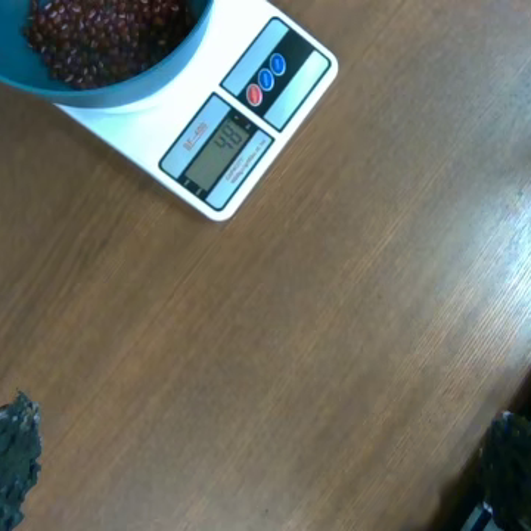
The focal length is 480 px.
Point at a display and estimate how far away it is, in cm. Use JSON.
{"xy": [227, 142], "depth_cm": 34.4}
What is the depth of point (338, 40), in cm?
37.3
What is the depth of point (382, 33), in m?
0.376
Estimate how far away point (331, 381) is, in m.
0.353
